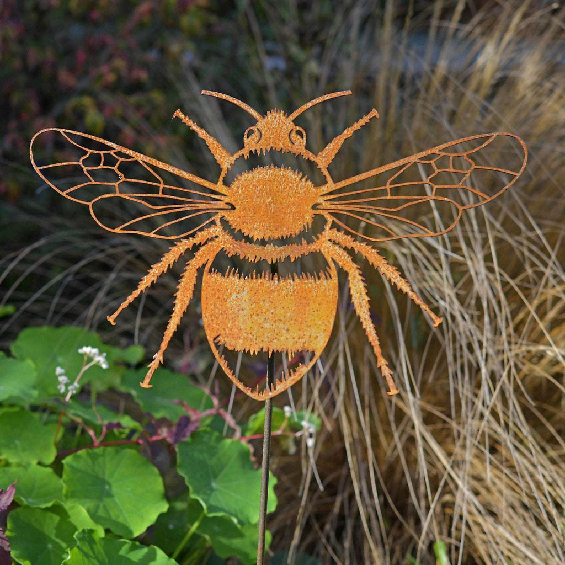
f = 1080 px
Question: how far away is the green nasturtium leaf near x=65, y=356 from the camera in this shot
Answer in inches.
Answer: 30.8 inches

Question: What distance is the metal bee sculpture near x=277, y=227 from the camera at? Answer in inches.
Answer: 21.8 inches

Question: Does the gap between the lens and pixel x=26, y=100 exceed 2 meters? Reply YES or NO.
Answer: NO

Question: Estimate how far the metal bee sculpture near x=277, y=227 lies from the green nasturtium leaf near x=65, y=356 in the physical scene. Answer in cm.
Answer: 28.9 centimeters

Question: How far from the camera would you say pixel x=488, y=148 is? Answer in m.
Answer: 0.938 meters

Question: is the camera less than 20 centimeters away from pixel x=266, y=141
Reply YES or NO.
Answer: NO

